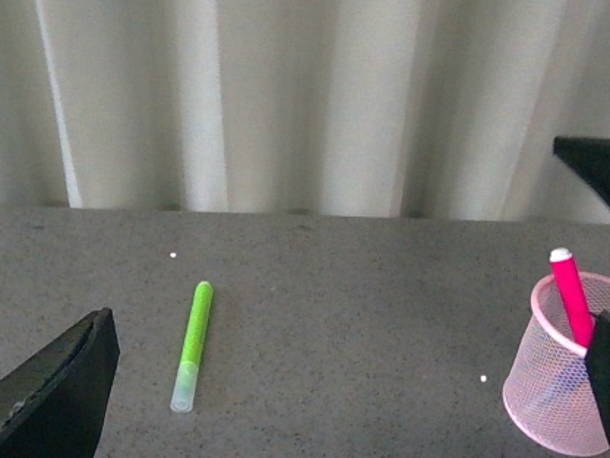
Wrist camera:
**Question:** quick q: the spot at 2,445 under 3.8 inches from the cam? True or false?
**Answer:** true

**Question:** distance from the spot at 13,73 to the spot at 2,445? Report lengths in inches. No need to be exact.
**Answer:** 24 inches

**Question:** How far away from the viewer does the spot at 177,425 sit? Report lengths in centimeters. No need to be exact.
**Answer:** 41 centimeters

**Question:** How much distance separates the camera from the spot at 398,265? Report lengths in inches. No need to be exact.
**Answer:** 23 inches

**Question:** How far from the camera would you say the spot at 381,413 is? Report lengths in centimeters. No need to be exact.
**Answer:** 43 centimeters

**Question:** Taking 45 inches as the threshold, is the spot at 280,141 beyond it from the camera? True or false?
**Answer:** false

